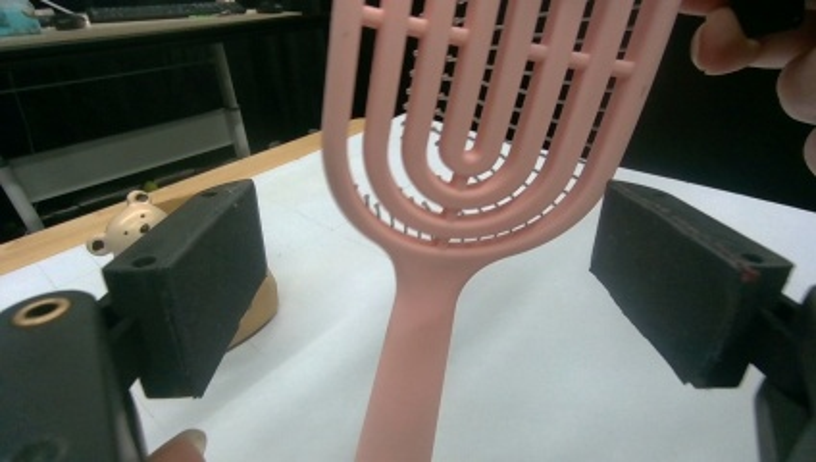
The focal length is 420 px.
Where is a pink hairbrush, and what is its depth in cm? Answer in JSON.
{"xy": [564, 54], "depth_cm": 9.1}
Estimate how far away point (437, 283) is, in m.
0.12
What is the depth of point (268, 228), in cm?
37.2
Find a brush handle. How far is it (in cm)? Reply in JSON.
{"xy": [407, 393], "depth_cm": 12.2}
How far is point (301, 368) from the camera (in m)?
0.24
